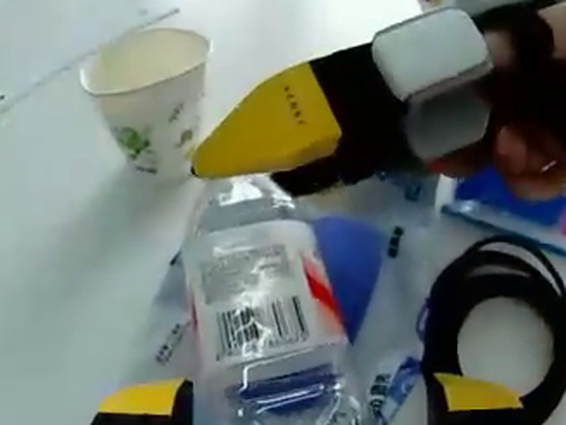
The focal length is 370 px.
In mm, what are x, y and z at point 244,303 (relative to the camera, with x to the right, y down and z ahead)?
(-13, 30, 117)

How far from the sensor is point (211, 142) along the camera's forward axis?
0.103 m

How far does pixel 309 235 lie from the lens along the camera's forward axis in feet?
0.448

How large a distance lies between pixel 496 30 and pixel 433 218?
0.142 m

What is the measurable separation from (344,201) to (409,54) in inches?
5.01

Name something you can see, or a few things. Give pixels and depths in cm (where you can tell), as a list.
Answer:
- clear plastic water bottle [268,339]
- coiled black cable [509,304]
- blue packet [527,206]
- thin ruler-like strip [57,78]: 30.6 cm
- paper cup [149,95]: 16.4 cm

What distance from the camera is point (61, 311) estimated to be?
176mm

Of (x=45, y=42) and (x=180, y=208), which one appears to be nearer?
(x=180, y=208)

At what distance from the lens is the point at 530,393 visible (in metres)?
0.149

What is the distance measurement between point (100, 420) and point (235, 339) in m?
0.051

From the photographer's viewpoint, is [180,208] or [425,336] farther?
[180,208]

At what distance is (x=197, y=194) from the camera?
22.3cm

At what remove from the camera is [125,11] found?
38.9 centimetres

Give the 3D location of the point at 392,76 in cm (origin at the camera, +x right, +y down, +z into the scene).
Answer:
(2.9, -3.7, 9.2)

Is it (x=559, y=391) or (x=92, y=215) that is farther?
(x=92, y=215)

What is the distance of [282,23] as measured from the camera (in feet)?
1.171

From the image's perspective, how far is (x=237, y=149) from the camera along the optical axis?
10.1 centimetres
